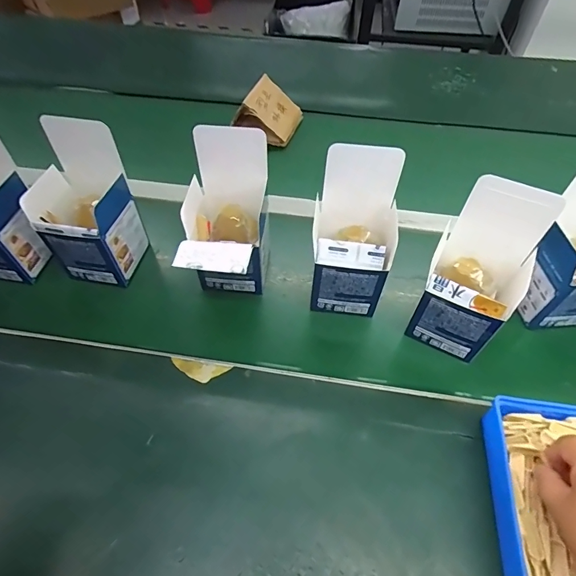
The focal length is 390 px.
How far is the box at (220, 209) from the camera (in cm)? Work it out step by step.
Edge pixels: (234, 126), (217, 290)
Physical size ≈ 18.9 cm
Size in the image = √((234 − 217)² + (290 − 126)²) = 165 px
Distance from the camera = focal length × physical size / size in the image = 390 × 18.9 / 165 = 44.7 cm
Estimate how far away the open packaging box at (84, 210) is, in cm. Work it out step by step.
Edge pixels: (47, 114), (105, 283)
Physical size ≈ 21.4 cm
Size in the image = √((105 − 47)² + (283 − 114)²) = 179 px
Distance from the camera = focal length × physical size / size in the image = 390 × 21.4 / 179 = 46.6 cm
